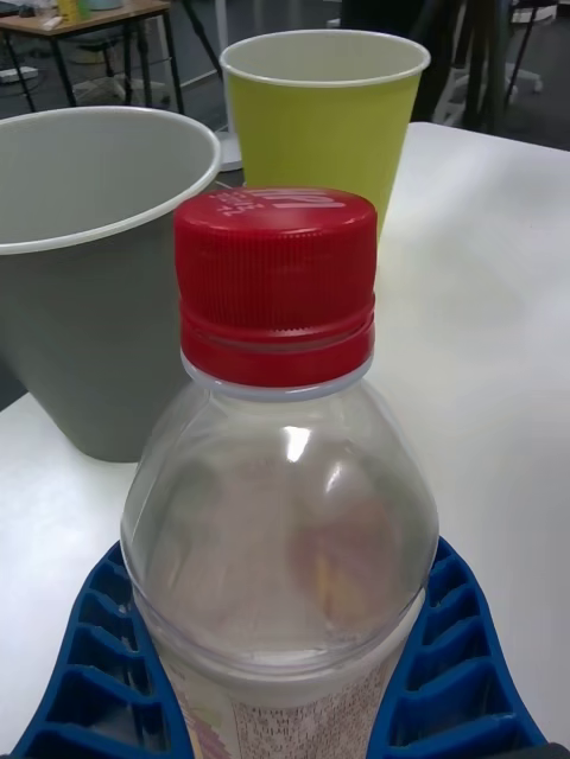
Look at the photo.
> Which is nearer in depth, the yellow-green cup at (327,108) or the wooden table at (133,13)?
the yellow-green cup
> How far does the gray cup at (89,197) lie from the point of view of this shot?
around 40.1 cm
